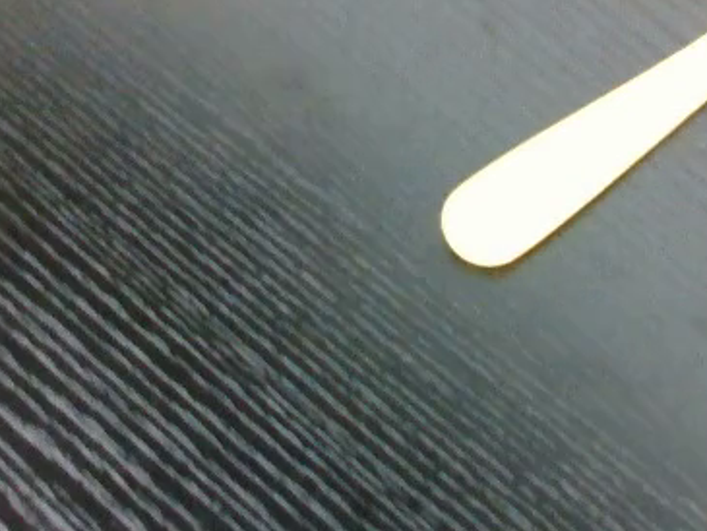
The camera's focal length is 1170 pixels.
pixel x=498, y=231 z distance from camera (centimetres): 30.3
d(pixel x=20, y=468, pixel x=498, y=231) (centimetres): 13.2
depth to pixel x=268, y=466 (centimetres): 28.2
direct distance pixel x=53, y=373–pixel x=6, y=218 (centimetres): 4.4
